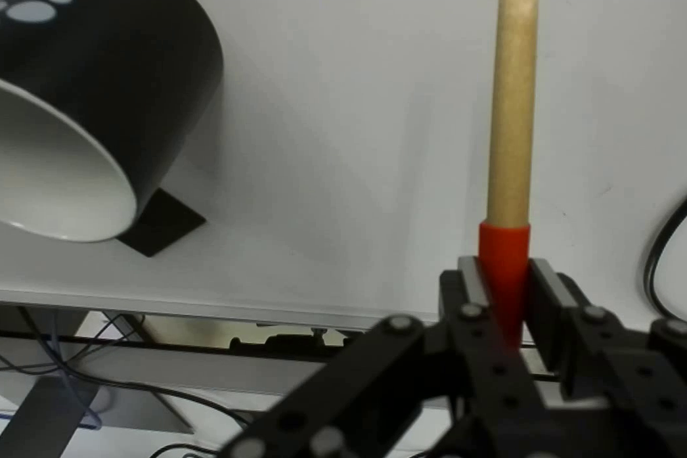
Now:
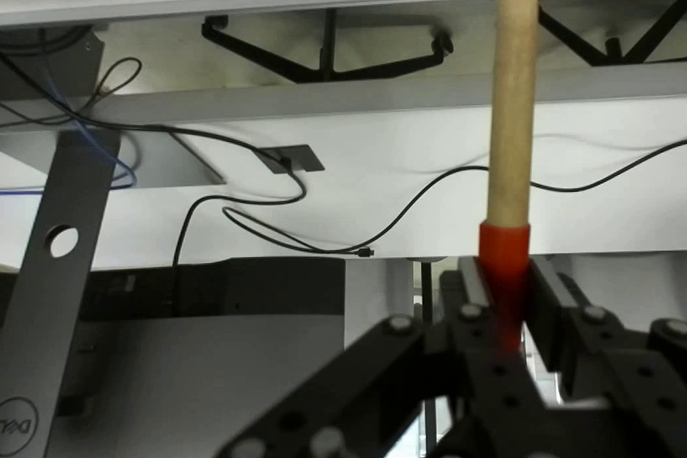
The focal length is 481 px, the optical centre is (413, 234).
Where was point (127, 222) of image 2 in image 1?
[80, 451]
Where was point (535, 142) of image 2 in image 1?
hidden
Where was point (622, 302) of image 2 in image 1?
out of view
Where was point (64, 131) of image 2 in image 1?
[45, 376]
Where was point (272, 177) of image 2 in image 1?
hidden
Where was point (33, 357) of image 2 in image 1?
out of view
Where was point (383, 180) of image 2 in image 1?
hidden
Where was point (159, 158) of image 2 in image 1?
[132, 405]
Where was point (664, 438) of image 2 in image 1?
on the gripper
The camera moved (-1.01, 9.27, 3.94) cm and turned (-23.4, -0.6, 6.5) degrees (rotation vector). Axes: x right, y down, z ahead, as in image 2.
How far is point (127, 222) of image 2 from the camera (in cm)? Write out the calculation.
In image 1: (80, 451)
Lens distortion: small
With the camera's turn undone = (80, 451) rotated by (23.4, 0.6, -6.5) degrees = (134, 272)
Shift in y = 272 - 222 = 50 px
Pixels from centre = 272 - 234 = 38 px
Depth = (focal length * move down - pixels from centre * move ahead) / shift = (481 * 9.27 - 38 * 3.94) / 50 = (4458.87 - 149.72) / 50 = 4309.15 / 50 = 86.2 cm
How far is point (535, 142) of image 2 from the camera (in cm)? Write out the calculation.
In image 1: hidden, so can't triangulate
Estimated depth ~ 57.5 cm
